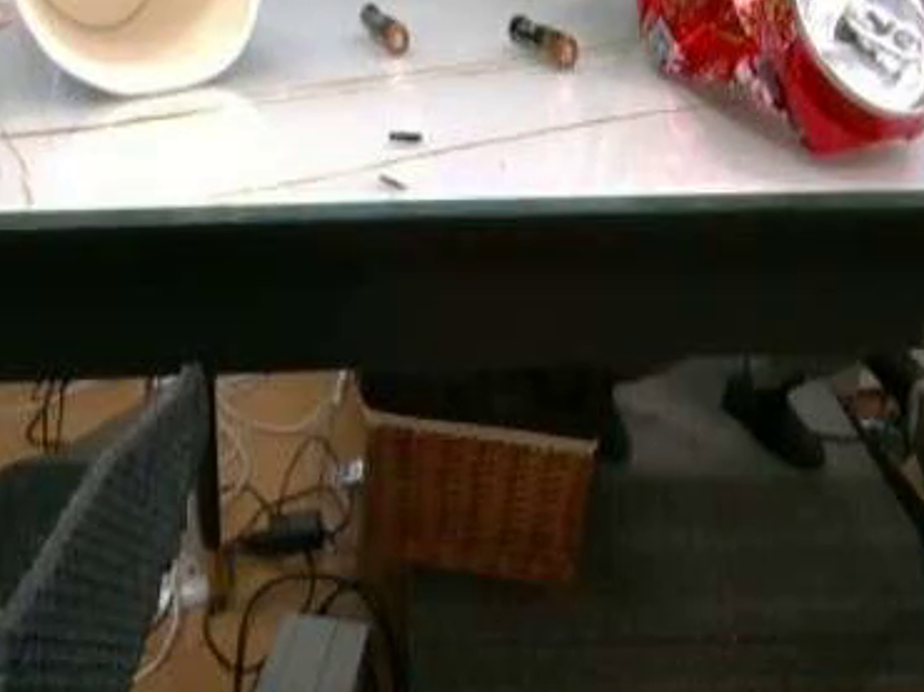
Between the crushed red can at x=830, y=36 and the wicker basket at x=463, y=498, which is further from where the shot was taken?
wicker basket
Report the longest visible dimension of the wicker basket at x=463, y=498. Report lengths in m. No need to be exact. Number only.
0.29
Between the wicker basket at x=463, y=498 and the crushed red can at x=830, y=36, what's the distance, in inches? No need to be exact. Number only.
34
